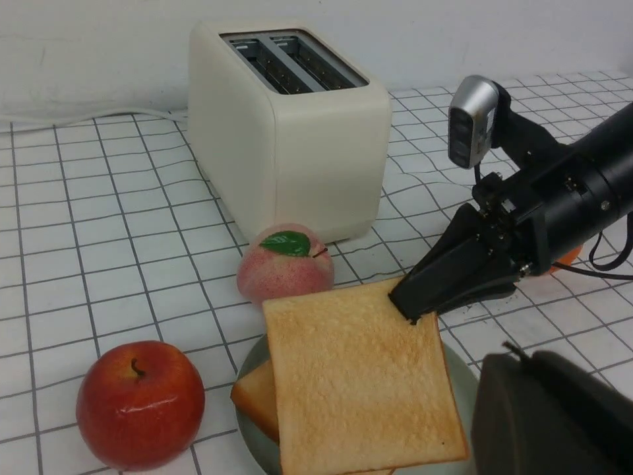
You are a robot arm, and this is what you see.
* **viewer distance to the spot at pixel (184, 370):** 37.0 centimetres.
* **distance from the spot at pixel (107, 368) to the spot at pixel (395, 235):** 34.4 centimetres.
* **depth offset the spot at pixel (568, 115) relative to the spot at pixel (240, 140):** 40.3 centimetres.
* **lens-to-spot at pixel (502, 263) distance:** 35.5 centimetres.
